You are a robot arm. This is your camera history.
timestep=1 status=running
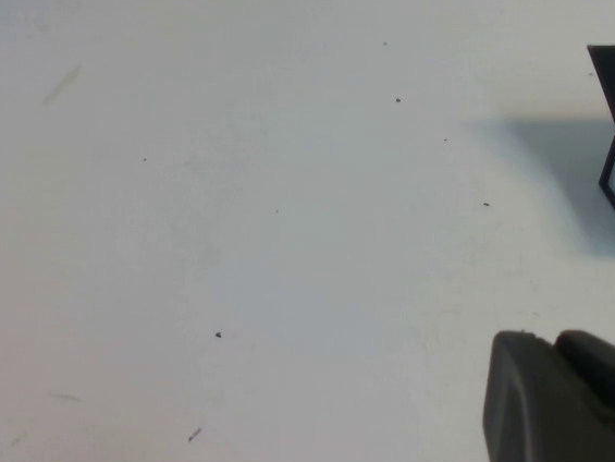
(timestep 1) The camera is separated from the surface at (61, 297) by 12.3 in.
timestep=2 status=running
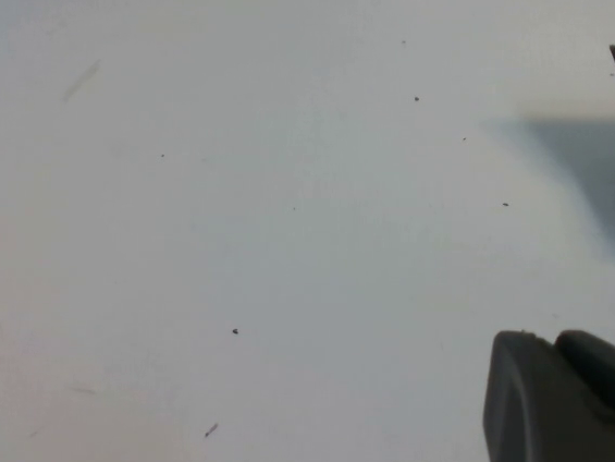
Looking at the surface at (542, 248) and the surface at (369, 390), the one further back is the surface at (542, 248).
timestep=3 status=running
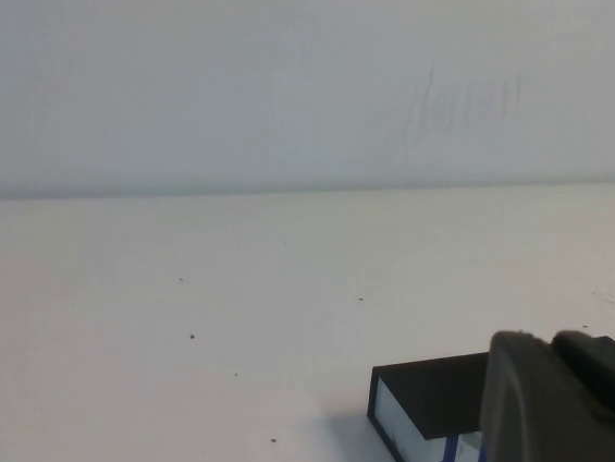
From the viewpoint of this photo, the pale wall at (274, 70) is 26.8 in away.
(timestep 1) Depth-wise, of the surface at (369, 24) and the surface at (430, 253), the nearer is the surface at (430, 253).
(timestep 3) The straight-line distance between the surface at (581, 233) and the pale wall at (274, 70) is 13.8 in.
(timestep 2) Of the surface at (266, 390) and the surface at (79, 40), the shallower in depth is the surface at (266, 390).
